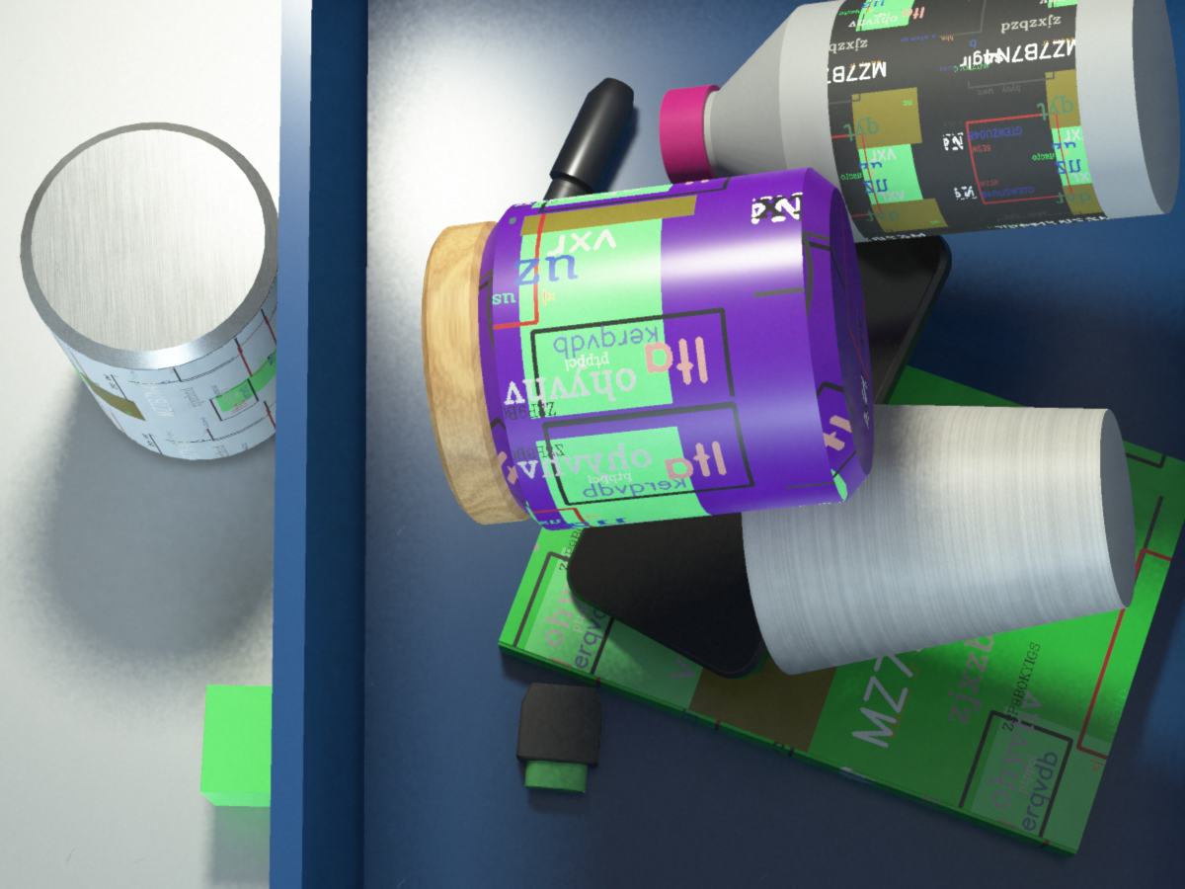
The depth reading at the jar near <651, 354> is 26.2 inches.
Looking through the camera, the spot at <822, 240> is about 26.3 inches away.
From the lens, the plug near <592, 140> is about 34.4 inches away.
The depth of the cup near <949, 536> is 28.3 inches.
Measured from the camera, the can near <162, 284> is 30.2 inches away.
